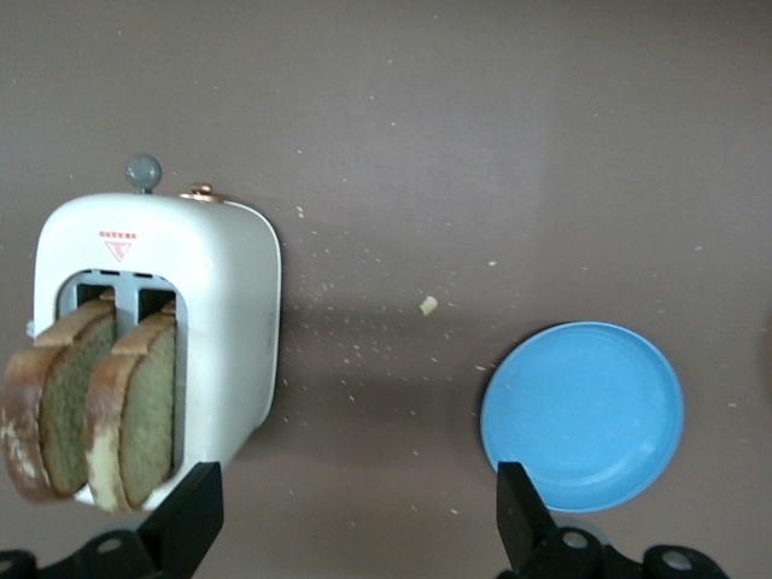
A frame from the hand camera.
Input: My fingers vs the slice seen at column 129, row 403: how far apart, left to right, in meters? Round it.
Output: 0.13 meters to the left, approximately.
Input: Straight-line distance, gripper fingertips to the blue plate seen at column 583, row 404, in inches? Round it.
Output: Something like 15 inches.
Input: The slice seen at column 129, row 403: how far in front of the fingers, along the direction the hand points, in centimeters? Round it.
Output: Still 9 centimeters.
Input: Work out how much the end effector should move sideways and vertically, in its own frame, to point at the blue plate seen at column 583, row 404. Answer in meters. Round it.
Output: Shift 0.21 meters to the right and 0.08 meters down.
